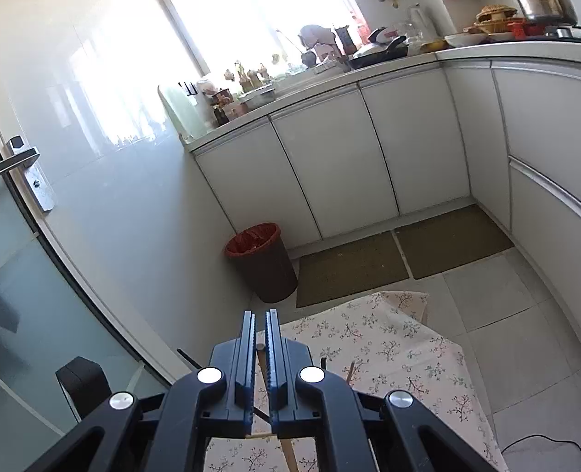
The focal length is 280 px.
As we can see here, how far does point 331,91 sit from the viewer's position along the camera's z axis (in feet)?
3.429

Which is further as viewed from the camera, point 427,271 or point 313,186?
point 313,186

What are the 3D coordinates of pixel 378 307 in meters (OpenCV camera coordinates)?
(0.218, 0.173, 0.658)

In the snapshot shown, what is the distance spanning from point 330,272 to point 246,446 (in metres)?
0.920

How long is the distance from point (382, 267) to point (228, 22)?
172.6 centimetres

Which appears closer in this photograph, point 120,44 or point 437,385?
point 437,385

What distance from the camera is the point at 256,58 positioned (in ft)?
5.029

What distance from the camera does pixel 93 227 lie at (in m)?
0.619

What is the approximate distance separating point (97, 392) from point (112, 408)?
10.8 cm

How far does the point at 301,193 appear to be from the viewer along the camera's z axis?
1.292 m

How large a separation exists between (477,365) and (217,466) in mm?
739

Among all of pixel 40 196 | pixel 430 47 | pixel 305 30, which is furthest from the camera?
pixel 305 30

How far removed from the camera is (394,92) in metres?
1.017

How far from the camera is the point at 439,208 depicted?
1.272m

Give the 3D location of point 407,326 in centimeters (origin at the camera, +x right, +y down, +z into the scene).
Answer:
(26.9, 19.9, 58.1)

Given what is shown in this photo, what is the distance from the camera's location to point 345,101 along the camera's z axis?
1.062 metres

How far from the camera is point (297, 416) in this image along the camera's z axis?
0.220ft
